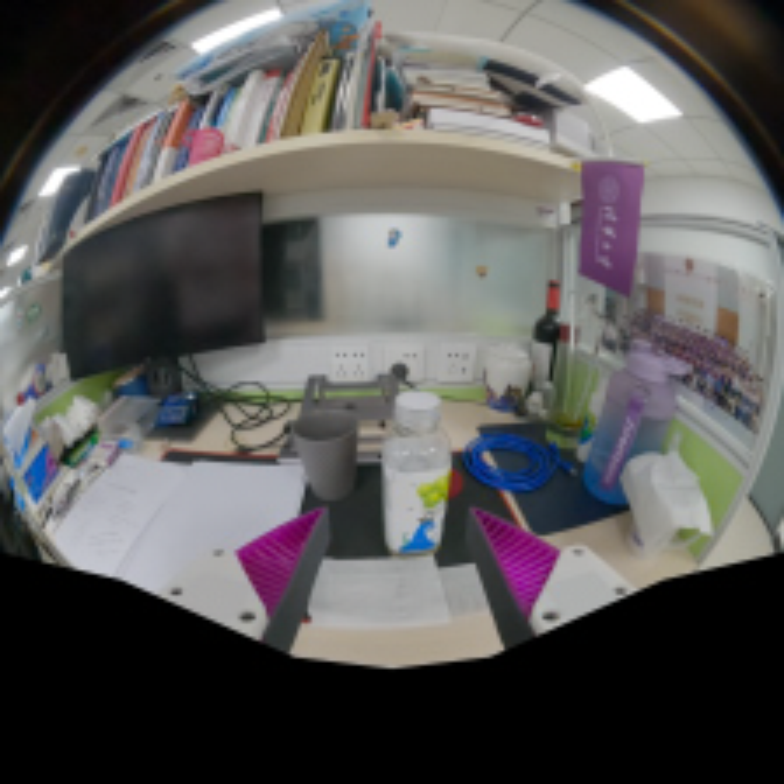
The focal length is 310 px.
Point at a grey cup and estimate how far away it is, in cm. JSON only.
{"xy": [323, 442], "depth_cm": 33.4}
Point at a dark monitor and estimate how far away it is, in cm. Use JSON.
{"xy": [166, 285], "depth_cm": 46.4}
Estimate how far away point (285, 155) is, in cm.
32.2
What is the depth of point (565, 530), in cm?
31.2
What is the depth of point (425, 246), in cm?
59.0
